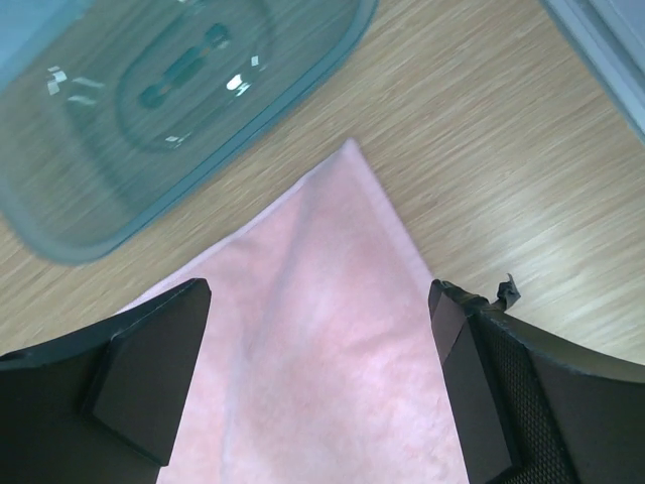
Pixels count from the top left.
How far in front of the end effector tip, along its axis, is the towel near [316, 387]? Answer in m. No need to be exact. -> approximately 0.04 metres
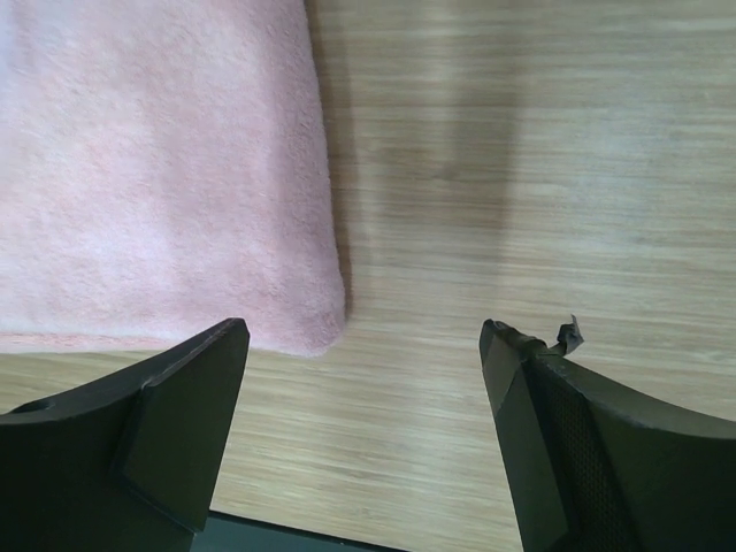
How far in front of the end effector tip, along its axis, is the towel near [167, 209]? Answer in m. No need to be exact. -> approximately 0.06 metres
